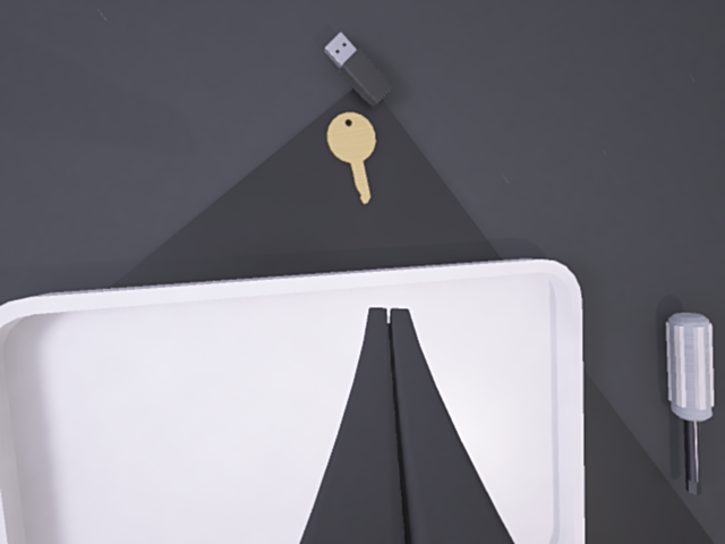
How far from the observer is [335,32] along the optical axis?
0.721 ft

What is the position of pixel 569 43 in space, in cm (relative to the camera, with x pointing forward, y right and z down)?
(25.5, 12.8, -14.2)

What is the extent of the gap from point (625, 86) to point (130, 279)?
318mm

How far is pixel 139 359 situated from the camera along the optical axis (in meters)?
0.202

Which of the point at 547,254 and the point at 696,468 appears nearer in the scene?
the point at 547,254

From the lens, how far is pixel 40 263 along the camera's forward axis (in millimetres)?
193

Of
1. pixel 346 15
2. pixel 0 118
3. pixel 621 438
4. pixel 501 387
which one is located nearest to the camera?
pixel 0 118

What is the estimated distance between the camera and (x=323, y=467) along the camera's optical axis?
229 mm

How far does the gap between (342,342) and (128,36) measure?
18.4 centimetres

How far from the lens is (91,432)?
198 millimetres

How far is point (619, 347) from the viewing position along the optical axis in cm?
28.0

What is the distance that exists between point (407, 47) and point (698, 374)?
0.910 ft

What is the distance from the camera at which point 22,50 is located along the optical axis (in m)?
0.186

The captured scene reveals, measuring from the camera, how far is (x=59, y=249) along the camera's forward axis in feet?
0.637

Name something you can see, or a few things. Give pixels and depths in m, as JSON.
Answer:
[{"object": "plug", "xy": [358, 69], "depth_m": 0.213}, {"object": "tray", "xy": [272, 400], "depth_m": 0.219}, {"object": "screwdriver", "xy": [690, 384], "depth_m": 0.273}, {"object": "key", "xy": [352, 146], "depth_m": 0.221}]

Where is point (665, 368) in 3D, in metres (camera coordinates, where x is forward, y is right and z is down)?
(0.291, 0.214, 0.069)

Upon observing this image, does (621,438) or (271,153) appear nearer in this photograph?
(271,153)

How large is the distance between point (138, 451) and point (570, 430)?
9.67 inches
